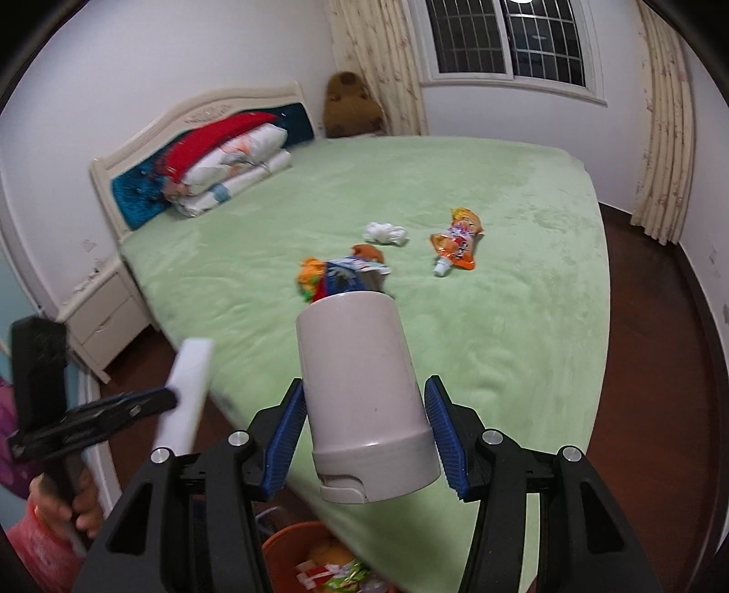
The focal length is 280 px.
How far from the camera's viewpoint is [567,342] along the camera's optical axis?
10.73 inches

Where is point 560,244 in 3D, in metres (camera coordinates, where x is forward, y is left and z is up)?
(0.398, -0.342, 0.129)

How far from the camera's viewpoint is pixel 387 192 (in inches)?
27.73

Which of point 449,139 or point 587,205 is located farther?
point 449,139

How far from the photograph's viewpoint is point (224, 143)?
106.4cm

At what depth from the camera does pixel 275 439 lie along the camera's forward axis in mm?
76

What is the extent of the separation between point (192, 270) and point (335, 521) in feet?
2.04

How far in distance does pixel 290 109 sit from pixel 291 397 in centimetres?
239.6

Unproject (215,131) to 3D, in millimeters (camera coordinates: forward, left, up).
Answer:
(1016, 754, 923)

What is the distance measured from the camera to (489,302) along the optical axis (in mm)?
328

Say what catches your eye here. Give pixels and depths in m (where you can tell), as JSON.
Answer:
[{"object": "beige plastic cup", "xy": [359, 383], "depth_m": 0.091}, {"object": "headboard", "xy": [151, 136]}, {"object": "brown plush toy", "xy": [351, 106], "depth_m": 1.907}, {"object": "white nightstand", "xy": [105, 319]}]

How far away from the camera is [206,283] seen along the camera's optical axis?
0.51m

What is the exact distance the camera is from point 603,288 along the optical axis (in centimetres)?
31.4

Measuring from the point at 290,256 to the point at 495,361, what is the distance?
40.9 centimetres

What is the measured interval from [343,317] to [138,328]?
1.72 m

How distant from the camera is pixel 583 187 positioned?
602 mm

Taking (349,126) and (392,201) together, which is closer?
(392,201)

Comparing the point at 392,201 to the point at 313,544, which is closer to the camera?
the point at 313,544
